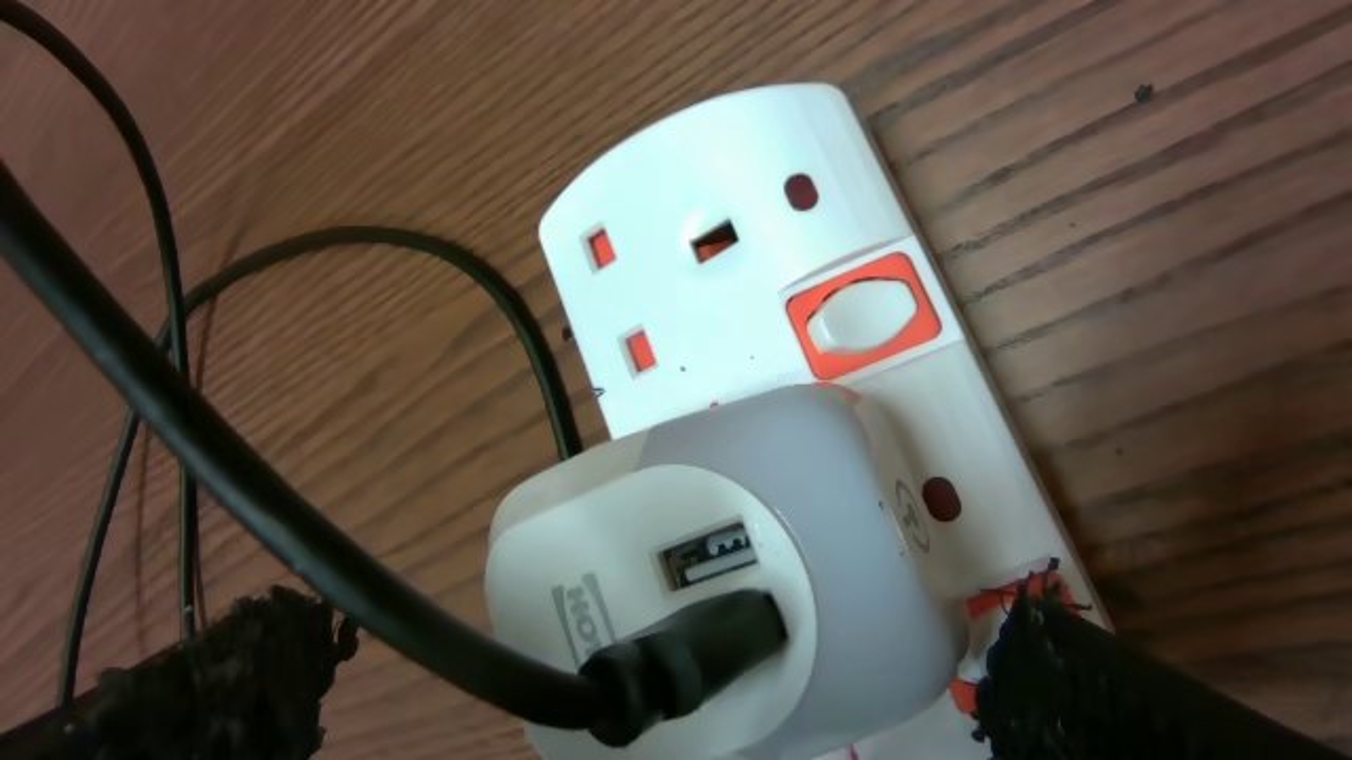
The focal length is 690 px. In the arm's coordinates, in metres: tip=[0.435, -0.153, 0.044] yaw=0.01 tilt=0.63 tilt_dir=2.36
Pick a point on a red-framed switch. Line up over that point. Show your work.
Red-framed switch: pixel (865, 317)
Spot straight below the gripper: (668, 628)
Offset right in the image ≈ 0.020 m
Offset up in the image ≈ 0.045 m
Image right, in the arm's axes = (cos(yaw), sin(yaw)) = (cos(0.01), sin(0.01)) = (1.000, 0.010)
Image up, in the arm's axes = (-sin(yaw), cos(yaw)) = (-0.010, 1.000)
Move = offset right × image right + offset up × image up = 0.020 × (1.000, 0.010) + 0.045 × (-0.010, 1.000) = (0.020, 0.045) m
Goal = tip + move = (0.435, -0.153) + (0.020, 0.045) = (0.455, -0.108) m
Distance to move = √(0.020² + 0.045²) = 0.049 m
Lined up before moving (within 0.02 m)? 0.049 ≥ 0.02, so no
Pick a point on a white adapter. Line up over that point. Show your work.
White adapter: pixel (698, 518)
Spot straight below the gripper: (668, 628)
Offset right in the image ≈ 0.007 m
Offset up in the image ≈ 0.018 m
Image right, in the arm's axes = (cos(yaw), sin(yaw)) = (cos(0.01), sin(0.01)) = (1.000, 0.010)
Image up, in the arm's axes = (-sin(yaw), cos(yaw)) = (-0.010, 1.000)
Move = offset right × image right + offset up × image up = 0.007 × (1.000, 0.010) + 0.018 × (-0.010, 1.000) = (0.007, 0.018) m
Goal = tip + move = (0.435, -0.153) + (0.007, 0.018) = (0.442, -0.135) m
Distance to move = √(0.007² + 0.018²) = 0.019 m
Lined up before moving (within 0.02 m)? 0.019 < 0.02, so yes
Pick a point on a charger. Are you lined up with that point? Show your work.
Charger: pixel (235, 476)
Spot straight below the gripper: (668, 628)
Offset right in the image ≈ -0.014 m
Offset up in the image ≈ 0.027 m
Image right, in the arm's axes = (cos(yaw), sin(yaw)) = (cos(0.01), sin(0.01)) = (1.000, 0.010)
Image up, in the arm's axes = (-sin(yaw), cos(yaw)) = (-0.010, 1.000)
Move = offset right × image right + offset up × image up = -0.014 × (1.000, 0.010) + 0.027 × (-0.010, 1.000) = (-0.014, 0.027) m
Goal = tip + move = (0.435, -0.153) + (-0.014, 0.027) = (0.421, -0.126) m
Distance to move = √((-0.014)² + 0.027²) = 0.030 m
Lined up (within 0.02 m)? 0.030 ≥ 0.02, so no
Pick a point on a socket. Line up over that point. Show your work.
Socket: pixel (698, 212)
Spot straight below the gripper: (668, 628)
Offset right in the image ≈ -0.009 m, ignoring height (the point only appears right of the landing spot because of the viewpoint)
Offset up in the image ≈ 0.065 m
Image right, in the arm's axes = (cos(yaw), sin(yaw)) = (cos(0.01), sin(0.01)) = (1.000, 0.010)
Image up, in the arm's axes = (-sin(yaw), cos(yaw)) = (-0.010, 1.000)
Move = offset right × image right + offset up × image up = -0.009 × (1.000, 0.010) + 0.065 × (-0.010, 1.000) = (-0.010, 0.065) m
Goal = tip + move = (0.435, -0.153) + (-0.010, 0.065) = (0.425, -0.088) m
Distance to move = √((-0.010)² + 0.065²) = 0.066 m
Lined up before moving (within 0.02 m)? 0.066 ≥ 0.02, so no
